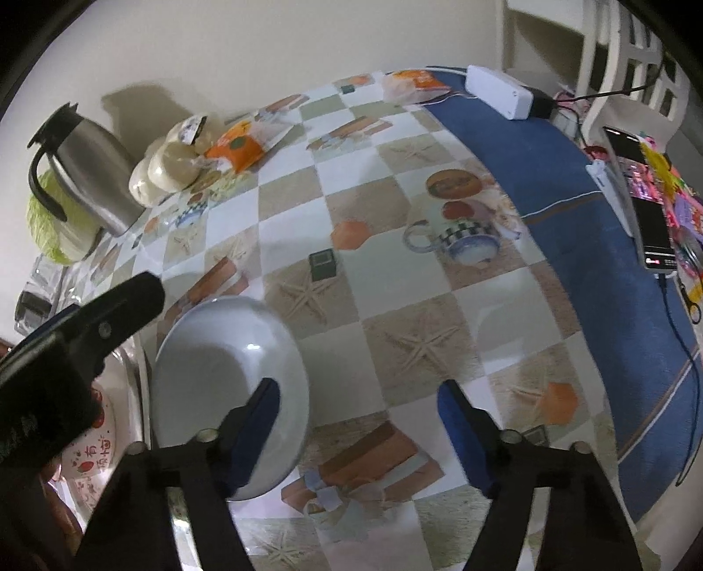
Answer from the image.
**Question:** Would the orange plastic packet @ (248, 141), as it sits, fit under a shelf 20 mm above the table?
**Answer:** No

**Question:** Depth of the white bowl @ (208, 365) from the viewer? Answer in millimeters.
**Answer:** 159 mm

